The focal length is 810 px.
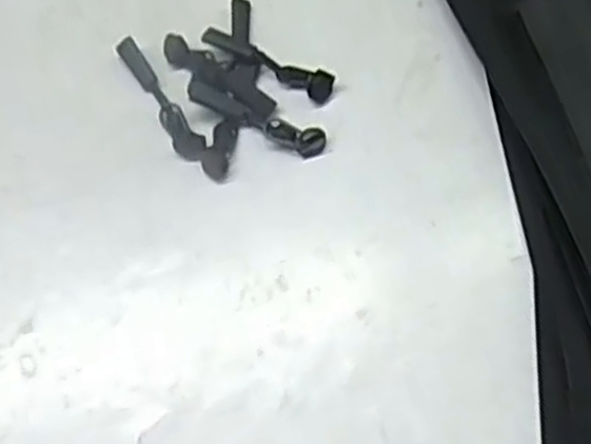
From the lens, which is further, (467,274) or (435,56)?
(435,56)

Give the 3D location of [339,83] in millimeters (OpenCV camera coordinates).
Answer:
(19, -61, 357)

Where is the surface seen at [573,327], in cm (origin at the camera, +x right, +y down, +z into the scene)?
(10.6, 4.0, 30.8)

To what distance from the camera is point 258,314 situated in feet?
1.06

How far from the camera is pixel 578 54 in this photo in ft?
1.11

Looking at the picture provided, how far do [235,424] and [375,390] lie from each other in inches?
2.19

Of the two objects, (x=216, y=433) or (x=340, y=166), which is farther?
(x=340, y=166)

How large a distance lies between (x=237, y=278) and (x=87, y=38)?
133 mm

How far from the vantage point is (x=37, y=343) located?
32.1 cm

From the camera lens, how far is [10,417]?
0.31 meters

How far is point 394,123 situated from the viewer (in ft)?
1.16

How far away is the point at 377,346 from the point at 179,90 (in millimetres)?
139

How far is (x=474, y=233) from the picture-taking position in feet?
1.09

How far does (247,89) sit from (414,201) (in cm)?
8.7

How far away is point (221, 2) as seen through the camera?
371 millimetres

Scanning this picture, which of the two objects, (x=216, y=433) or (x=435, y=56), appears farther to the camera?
(x=435, y=56)

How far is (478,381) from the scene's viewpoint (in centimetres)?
31.3

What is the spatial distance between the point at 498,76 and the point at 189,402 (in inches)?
7.32

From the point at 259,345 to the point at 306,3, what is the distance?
0.16 m

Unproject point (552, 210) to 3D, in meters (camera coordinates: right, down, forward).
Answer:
(0.102, -0.005, 0.321)

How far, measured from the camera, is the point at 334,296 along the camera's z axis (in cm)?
32.6
